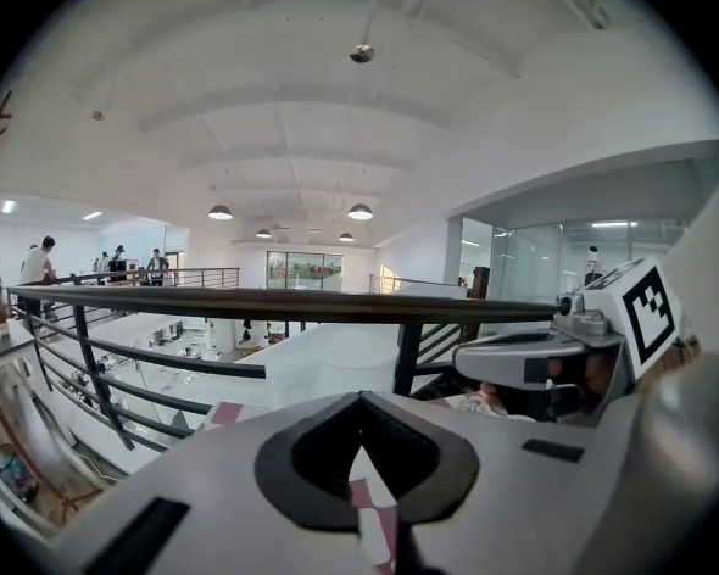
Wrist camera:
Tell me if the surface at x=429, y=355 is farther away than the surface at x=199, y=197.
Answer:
no
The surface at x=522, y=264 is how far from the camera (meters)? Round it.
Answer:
3.1
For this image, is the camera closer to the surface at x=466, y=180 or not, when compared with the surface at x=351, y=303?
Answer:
no
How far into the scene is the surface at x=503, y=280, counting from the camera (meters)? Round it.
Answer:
3.5
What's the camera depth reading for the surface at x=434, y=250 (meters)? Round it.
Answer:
3.5
